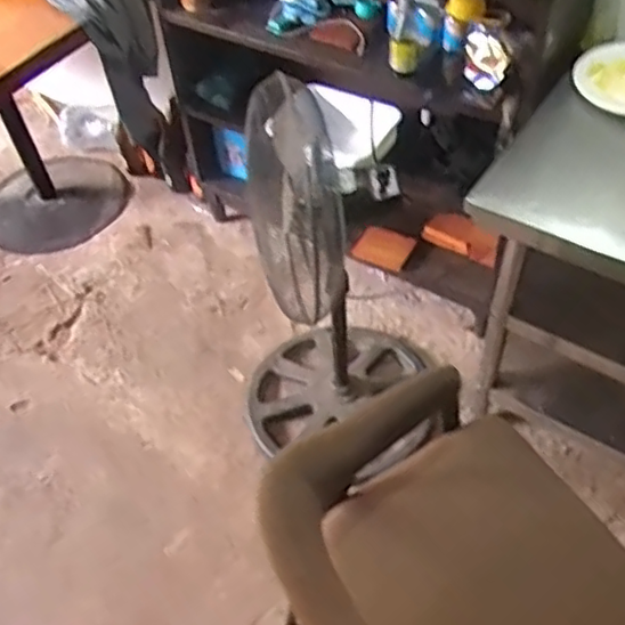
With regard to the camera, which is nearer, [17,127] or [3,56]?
[3,56]

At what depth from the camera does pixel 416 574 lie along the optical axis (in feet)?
3.800

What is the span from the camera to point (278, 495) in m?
0.985

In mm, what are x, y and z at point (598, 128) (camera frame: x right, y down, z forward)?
(558, -359, 1422)

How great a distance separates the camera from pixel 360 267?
7.395ft

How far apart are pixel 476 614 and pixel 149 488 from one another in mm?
972

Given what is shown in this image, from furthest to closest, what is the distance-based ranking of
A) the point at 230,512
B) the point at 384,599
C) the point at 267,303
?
the point at 267,303 > the point at 230,512 > the point at 384,599

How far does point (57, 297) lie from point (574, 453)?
160.0cm

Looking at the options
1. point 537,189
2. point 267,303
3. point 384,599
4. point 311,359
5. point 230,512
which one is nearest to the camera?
point 384,599

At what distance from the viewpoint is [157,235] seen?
8.403 feet

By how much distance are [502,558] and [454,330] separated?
107.9 cm

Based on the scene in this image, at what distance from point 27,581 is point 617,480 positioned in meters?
1.425

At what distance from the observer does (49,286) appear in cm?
237.9

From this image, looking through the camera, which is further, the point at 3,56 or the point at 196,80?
the point at 196,80

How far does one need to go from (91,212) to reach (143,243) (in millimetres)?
358

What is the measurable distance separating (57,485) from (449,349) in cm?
114.3

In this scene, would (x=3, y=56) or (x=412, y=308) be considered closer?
(x=3, y=56)

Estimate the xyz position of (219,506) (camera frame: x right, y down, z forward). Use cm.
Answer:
(-22.4, 46.9, 177.0)

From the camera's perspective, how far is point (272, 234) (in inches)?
64.65

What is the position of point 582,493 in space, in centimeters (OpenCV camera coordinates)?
(67.5, 45.2, 181.2)

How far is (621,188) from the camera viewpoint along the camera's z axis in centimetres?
137.1

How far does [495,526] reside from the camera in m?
1.188

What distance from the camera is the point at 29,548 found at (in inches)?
68.89
